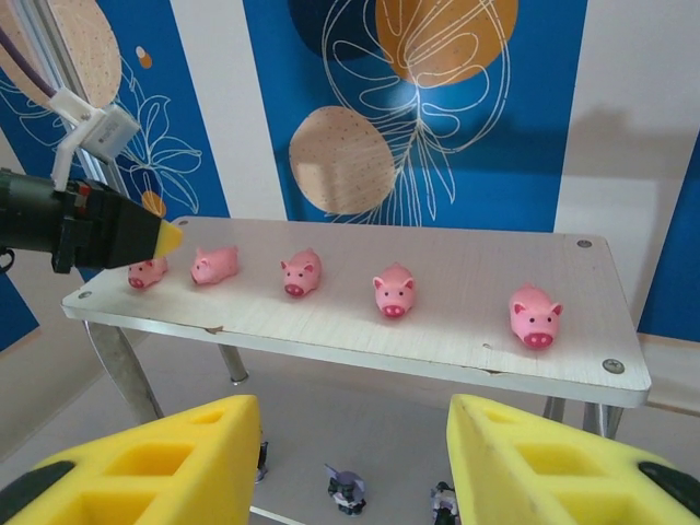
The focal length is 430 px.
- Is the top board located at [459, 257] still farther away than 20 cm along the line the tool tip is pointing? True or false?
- True
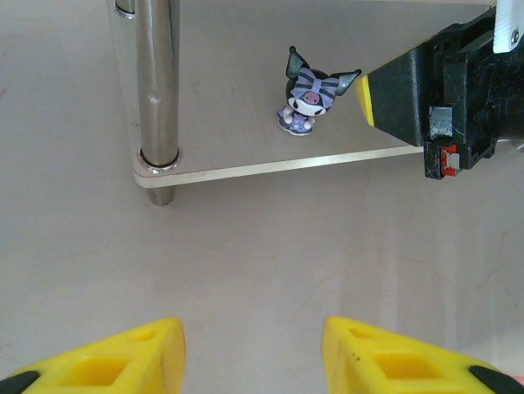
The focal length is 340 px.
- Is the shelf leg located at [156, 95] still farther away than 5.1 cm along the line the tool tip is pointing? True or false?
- True
